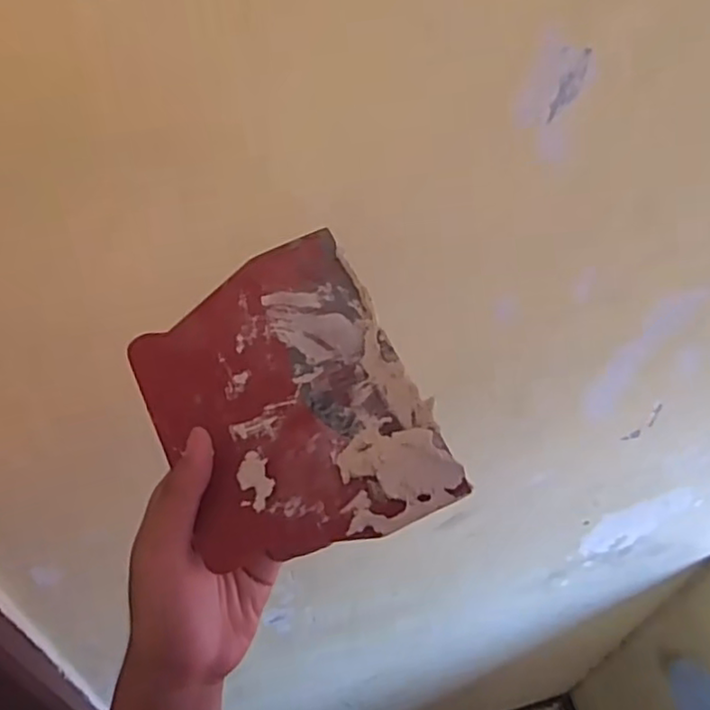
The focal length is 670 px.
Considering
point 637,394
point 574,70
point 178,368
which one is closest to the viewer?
point 178,368

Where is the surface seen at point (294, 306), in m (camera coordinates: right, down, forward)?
(-0.034, -0.027, 0.378)

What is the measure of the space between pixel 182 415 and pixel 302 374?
0.07 meters

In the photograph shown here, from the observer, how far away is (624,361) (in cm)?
74.5

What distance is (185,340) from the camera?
371 millimetres

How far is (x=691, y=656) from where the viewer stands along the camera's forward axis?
1488mm

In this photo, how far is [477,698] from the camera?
7.040 feet

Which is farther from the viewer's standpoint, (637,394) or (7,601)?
(637,394)

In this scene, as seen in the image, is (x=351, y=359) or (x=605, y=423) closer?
(x=351, y=359)

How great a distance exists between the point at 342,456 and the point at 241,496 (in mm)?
55

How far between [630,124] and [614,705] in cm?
173.9

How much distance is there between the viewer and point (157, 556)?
319 mm

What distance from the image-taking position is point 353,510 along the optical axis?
334 millimetres

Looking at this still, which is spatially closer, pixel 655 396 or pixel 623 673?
pixel 655 396

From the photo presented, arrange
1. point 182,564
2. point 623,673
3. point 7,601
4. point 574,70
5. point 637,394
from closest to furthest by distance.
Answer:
1. point 182,564
2. point 574,70
3. point 7,601
4. point 637,394
5. point 623,673

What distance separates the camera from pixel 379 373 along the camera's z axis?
360 millimetres

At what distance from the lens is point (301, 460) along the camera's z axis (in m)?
0.34

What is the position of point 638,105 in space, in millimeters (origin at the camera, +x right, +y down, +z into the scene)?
(191, -168, 452)

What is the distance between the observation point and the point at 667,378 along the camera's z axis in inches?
30.86

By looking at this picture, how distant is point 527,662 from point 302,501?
6.964 feet

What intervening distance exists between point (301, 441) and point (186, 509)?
6.5 centimetres

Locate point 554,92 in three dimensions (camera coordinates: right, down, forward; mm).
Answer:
(127, -167, 428)

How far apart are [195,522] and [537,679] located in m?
2.22
